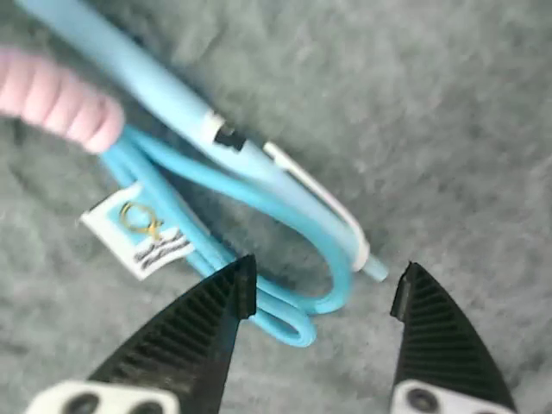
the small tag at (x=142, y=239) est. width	1.1 inches
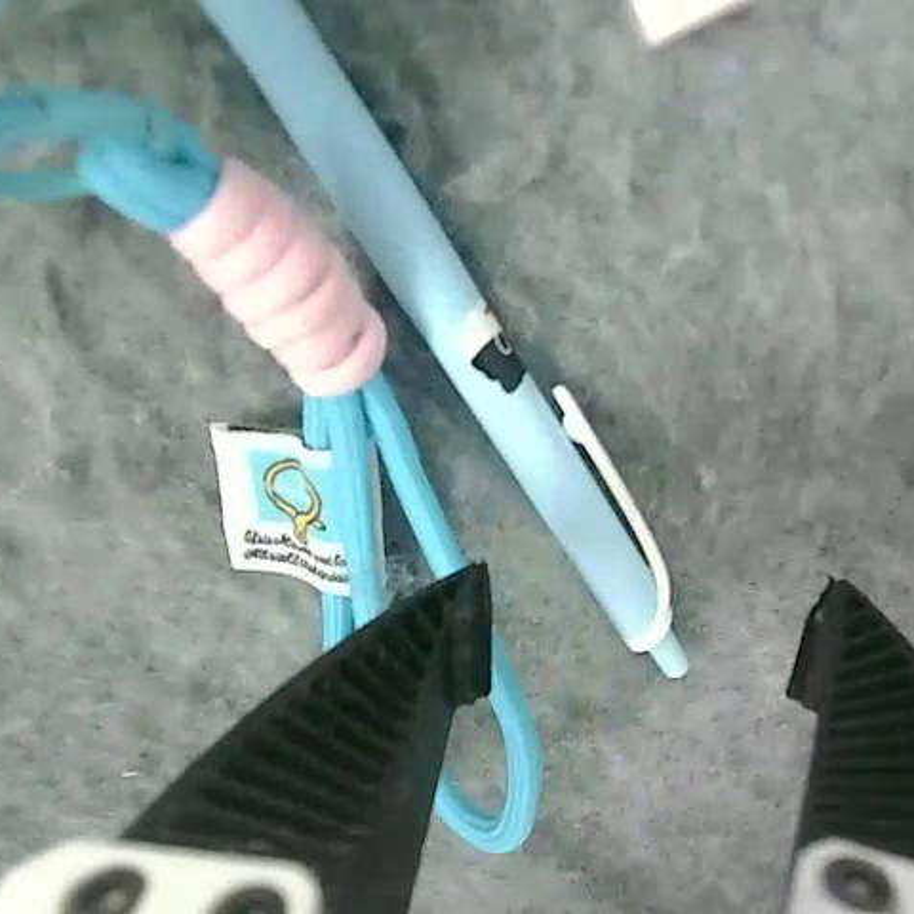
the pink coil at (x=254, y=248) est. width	0.6 inches
